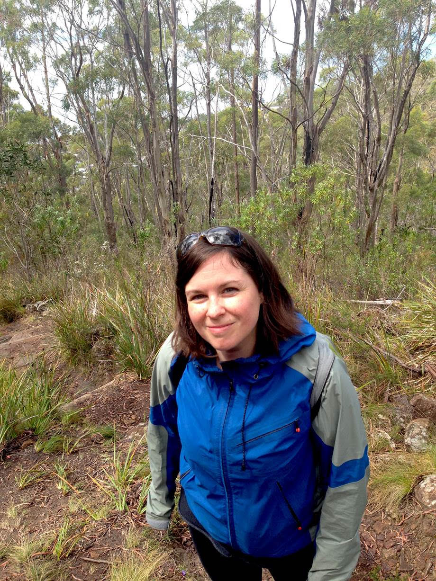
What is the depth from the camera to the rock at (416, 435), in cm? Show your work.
Opposite edges: (417, 418), (417, 452)
Real size across the view: about 23.9 cm
Apparent size = 452 - 418 = 34 px
Focal length: about 410 px
Depth = focal length * real size / apparent size = 410 * 23.9 / 34 = 288.2 cm
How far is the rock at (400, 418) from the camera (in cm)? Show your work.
Opposite edges: (402, 407), (402, 431)
Real size across the view: about 18.3 cm
Apparent size = 431 - 407 = 24 px
Depth = focal length * real size / apparent size = 410 * 18.3 / 24 = 312.6 cm
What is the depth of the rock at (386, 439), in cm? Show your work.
Opposite edges: (373, 432), (395, 445)
Real size across the view: about 18.8 cm
Apparent size = sqrt((395 - 373)^2 + (445 - 432)^2) = 26 px
Depth = focal length * real size / apparent size = 410 * 18.8 / 26 = 296.5 cm
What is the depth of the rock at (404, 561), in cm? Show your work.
Opposite edges: (401, 549), (411, 570)
Real size across the view: about 11.8 cm
Apparent size = sqrt((411 - 401)^2 + (570 - 549)^2) = 23 px
Depth = focal length * real size / apparent size = 410 * 11.8 / 23 = 210.3 cm
